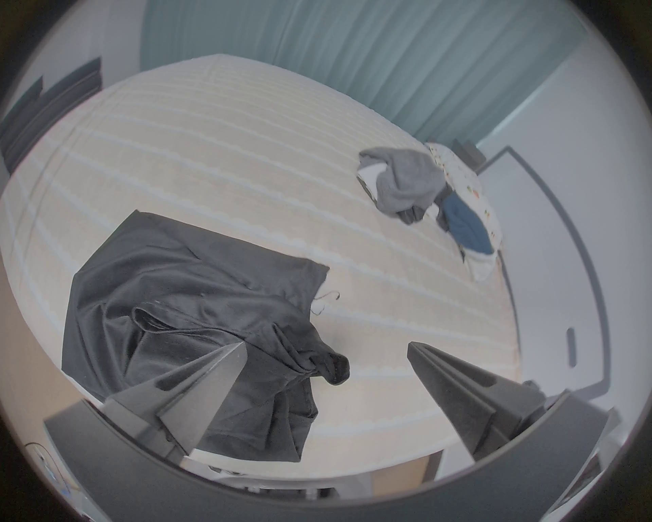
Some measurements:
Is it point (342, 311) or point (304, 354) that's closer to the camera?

Point (304, 354) is the nearer one.

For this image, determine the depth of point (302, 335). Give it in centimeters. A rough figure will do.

It's 19cm away.

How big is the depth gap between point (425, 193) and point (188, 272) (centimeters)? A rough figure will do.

Approximately 18cm.

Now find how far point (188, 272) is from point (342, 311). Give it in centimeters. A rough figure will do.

I get 19cm.

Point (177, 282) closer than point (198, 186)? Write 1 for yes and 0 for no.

1

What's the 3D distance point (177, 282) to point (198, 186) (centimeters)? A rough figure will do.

Best guess: 15cm.

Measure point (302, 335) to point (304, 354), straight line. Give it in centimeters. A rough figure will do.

About 2cm apart.

